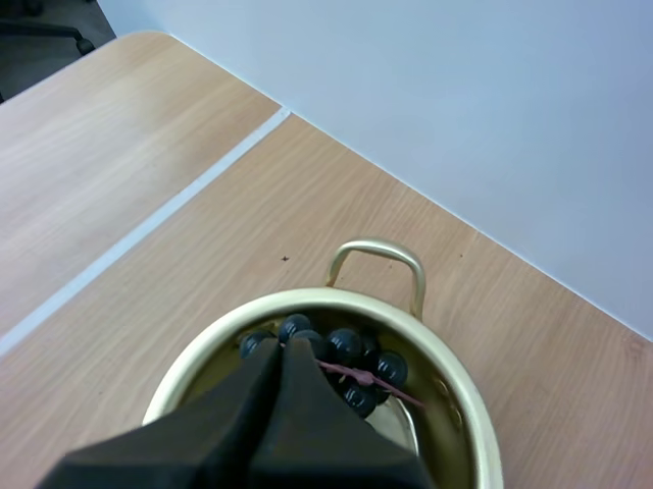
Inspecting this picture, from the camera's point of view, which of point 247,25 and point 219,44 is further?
point 219,44

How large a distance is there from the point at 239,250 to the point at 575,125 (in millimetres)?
232

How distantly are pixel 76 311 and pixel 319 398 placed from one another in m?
0.28

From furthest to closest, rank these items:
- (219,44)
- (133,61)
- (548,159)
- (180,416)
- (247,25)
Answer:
(133,61) > (219,44) > (247,25) > (548,159) > (180,416)

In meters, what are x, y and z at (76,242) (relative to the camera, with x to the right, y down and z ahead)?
(-0.200, -0.004, 0.310)

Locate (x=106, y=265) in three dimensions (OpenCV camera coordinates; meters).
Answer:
(-0.170, 0.013, 0.301)

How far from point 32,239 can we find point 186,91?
0.19 metres

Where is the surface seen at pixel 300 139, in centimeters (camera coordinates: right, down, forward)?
(-2.6, -9.9, 35.9)

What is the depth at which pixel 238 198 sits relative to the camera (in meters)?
0.33

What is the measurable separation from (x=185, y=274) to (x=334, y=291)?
0.456ft

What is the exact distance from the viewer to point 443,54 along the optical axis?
222 millimetres

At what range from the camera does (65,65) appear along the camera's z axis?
1448mm

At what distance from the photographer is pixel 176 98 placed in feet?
1.26

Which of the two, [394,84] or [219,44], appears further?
[219,44]

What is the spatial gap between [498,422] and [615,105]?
0.626 ft

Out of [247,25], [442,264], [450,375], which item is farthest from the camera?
[247,25]

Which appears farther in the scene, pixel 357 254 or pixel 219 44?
pixel 219 44

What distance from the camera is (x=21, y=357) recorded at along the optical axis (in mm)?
269

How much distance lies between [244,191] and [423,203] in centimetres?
15.0

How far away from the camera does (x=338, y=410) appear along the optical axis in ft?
0.24

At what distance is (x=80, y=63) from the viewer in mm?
408

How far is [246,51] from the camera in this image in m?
0.36

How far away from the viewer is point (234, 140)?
14.13 inches
